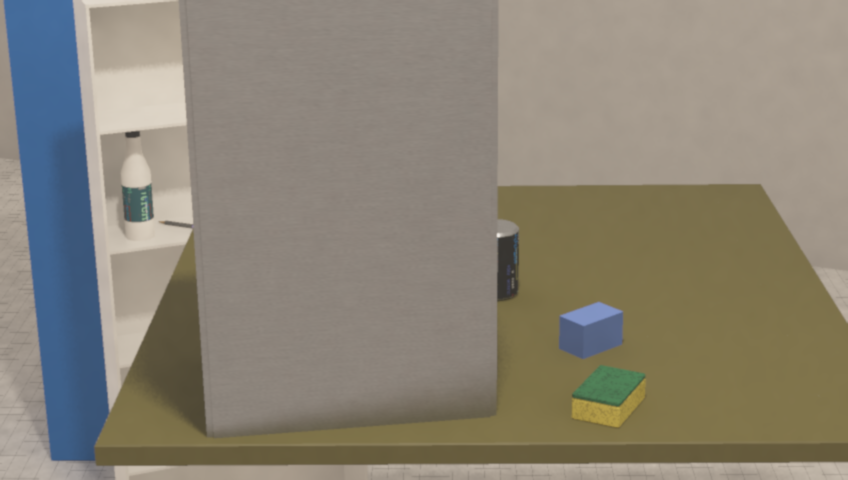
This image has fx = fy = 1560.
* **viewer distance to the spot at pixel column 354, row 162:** 1.87 m.
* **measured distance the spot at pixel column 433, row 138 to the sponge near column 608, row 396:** 0.41 m.
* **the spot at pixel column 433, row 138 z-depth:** 1.88 m.
